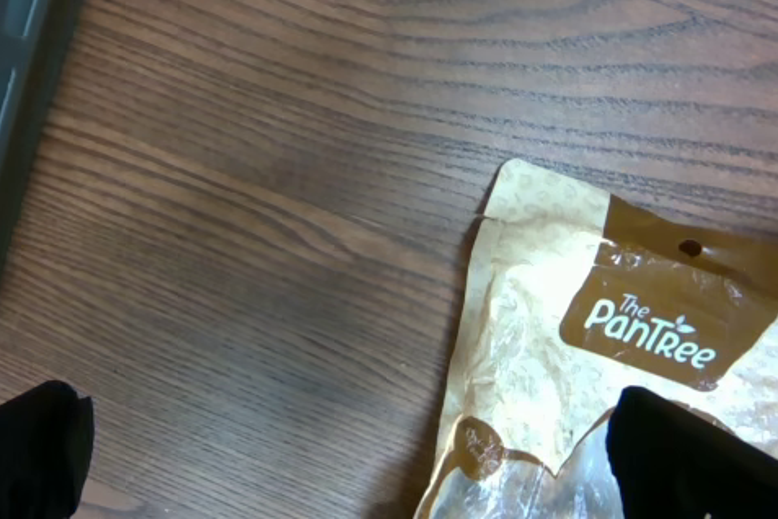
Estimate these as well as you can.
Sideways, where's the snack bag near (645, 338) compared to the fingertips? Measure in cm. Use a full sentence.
To be in line with the snack bag near (645, 338), the fingertips should slide 12.2 centimetres to the right.
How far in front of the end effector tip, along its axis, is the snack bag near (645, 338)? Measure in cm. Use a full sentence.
Only counting the approach direction, the snack bag near (645, 338) is forward of the fingertip plane by 9.7 centimetres.
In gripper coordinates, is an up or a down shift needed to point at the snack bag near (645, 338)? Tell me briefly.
You'd move down.
